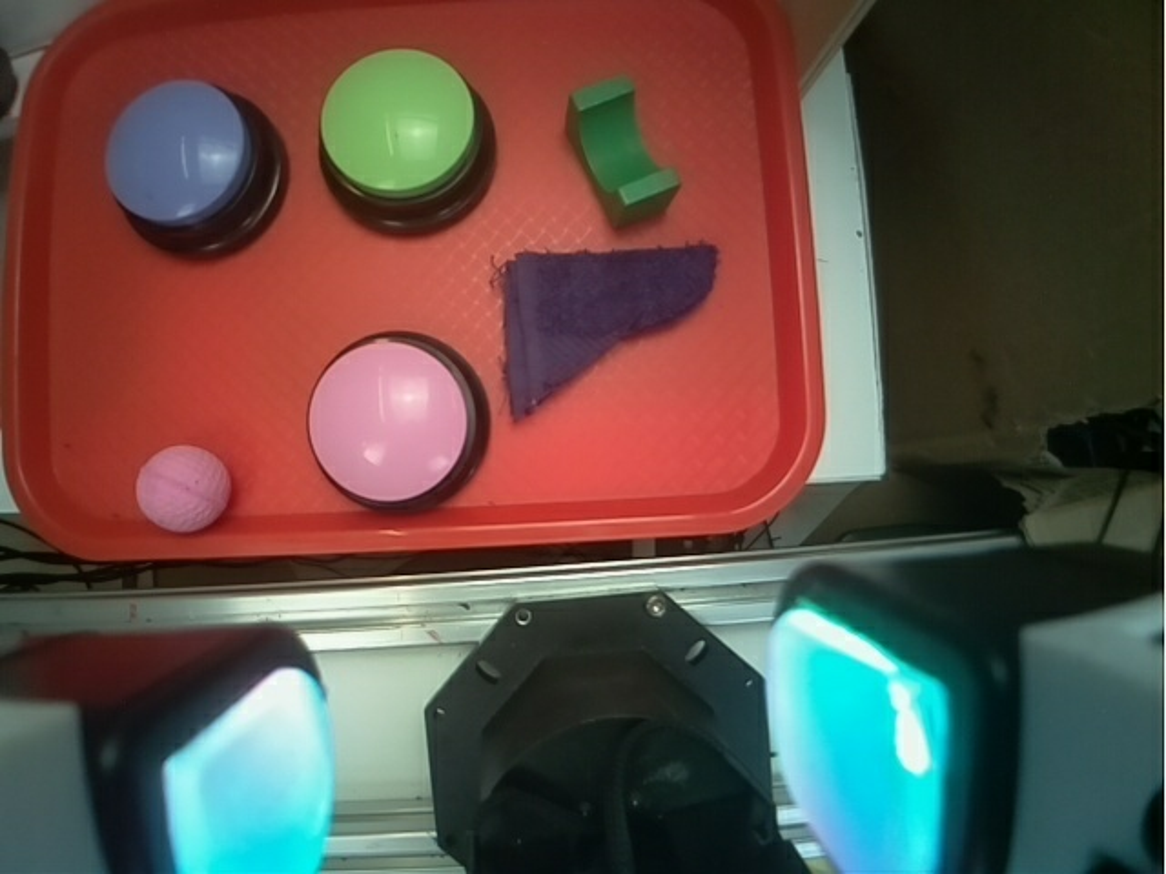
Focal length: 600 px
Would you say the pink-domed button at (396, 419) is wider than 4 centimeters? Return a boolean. True
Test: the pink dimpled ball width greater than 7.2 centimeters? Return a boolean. False
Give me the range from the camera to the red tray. ~30.1 centimeters.
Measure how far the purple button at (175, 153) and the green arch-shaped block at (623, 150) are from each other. ~21.0 centimeters.
